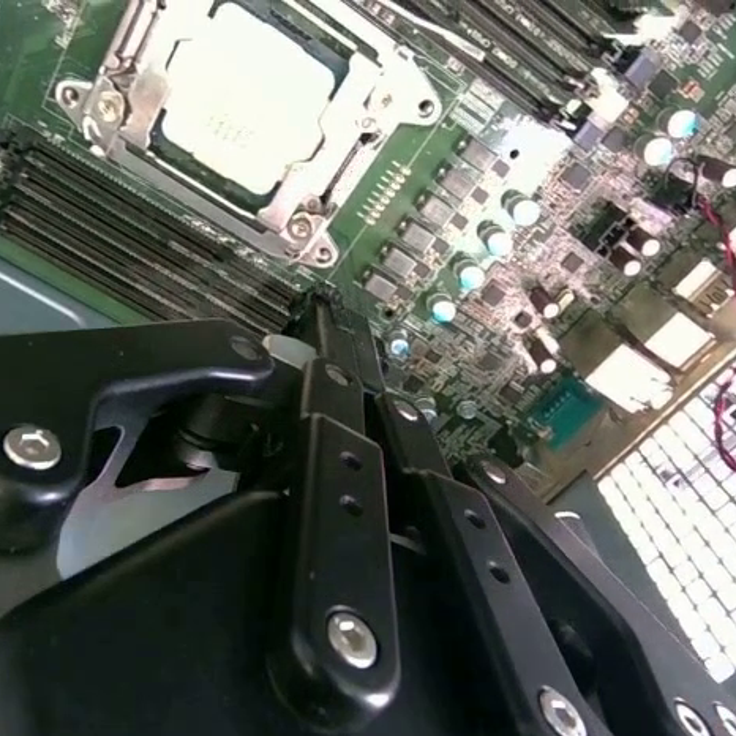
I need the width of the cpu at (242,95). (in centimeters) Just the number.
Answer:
4.9
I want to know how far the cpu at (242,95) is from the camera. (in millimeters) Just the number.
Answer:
185
